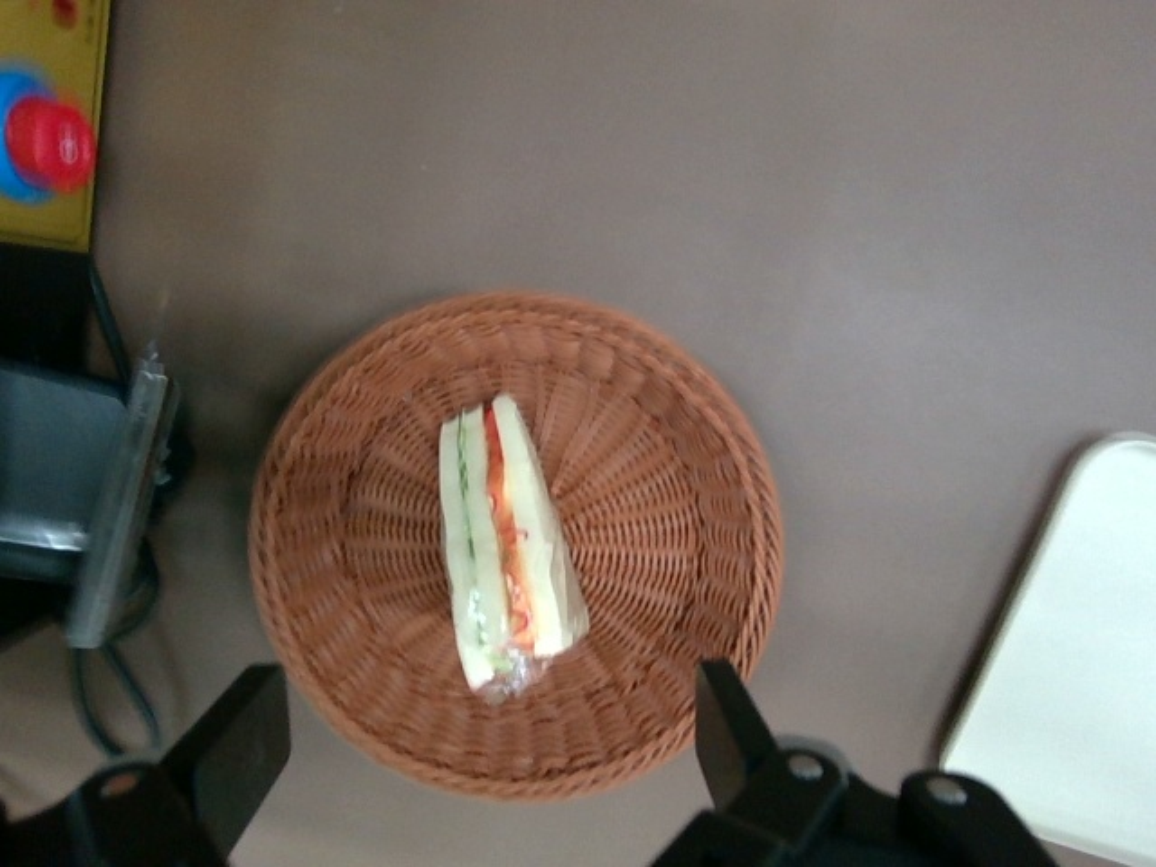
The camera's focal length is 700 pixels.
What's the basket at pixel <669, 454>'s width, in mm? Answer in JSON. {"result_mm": 292}
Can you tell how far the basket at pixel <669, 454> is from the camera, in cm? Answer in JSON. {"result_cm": 41.8}
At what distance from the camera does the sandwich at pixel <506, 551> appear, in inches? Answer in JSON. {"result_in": 13.5}
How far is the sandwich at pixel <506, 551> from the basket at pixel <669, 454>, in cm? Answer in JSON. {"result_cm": 12.6}
